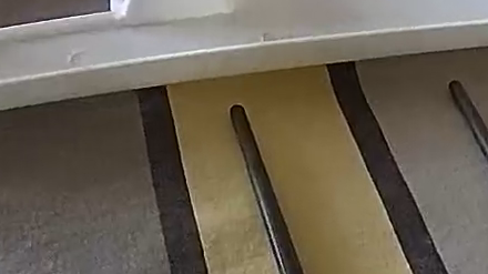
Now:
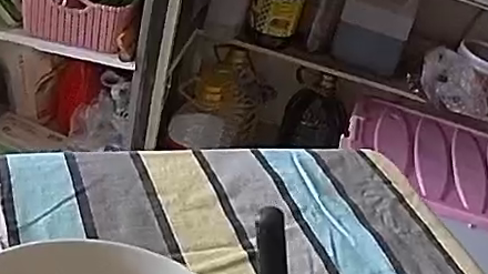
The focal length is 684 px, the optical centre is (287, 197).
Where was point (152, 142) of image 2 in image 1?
out of view
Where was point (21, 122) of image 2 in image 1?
out of view
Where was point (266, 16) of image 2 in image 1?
out of view
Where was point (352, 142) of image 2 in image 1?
out of view
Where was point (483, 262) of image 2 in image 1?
out of view
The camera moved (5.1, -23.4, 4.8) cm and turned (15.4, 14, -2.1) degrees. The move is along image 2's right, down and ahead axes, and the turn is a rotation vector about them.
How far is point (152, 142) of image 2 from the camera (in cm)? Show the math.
In image 1: out of view, so can't triangulate
Depth by eye ≈ 138.8 cm
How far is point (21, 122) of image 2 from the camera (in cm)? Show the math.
In image 1: out of view, so can't triangulate
Depth by eye ≈ 153.7 cm
